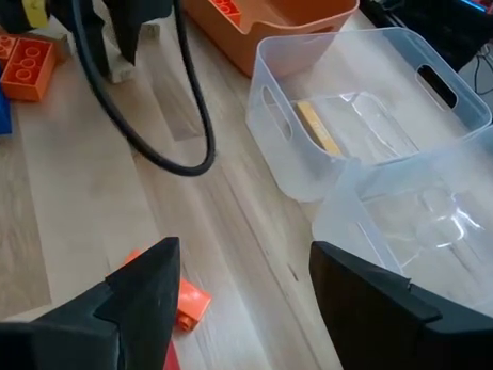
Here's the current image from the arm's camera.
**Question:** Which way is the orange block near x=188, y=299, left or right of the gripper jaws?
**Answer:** left

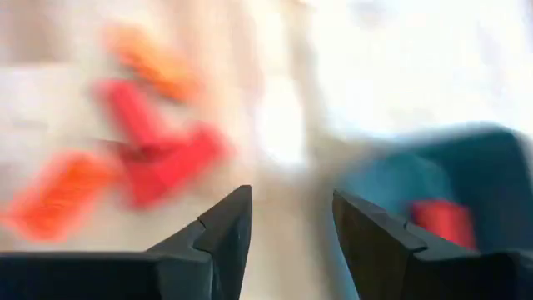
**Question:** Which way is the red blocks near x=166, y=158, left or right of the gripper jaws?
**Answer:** left

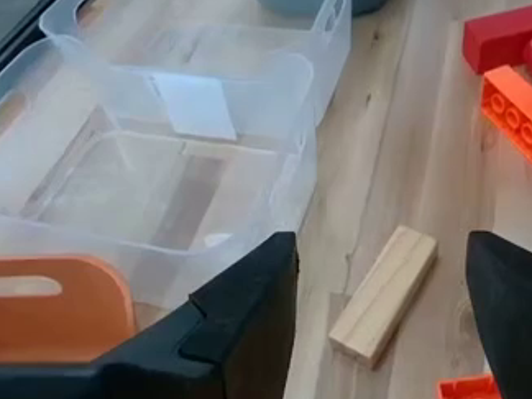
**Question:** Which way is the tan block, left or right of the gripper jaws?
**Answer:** right

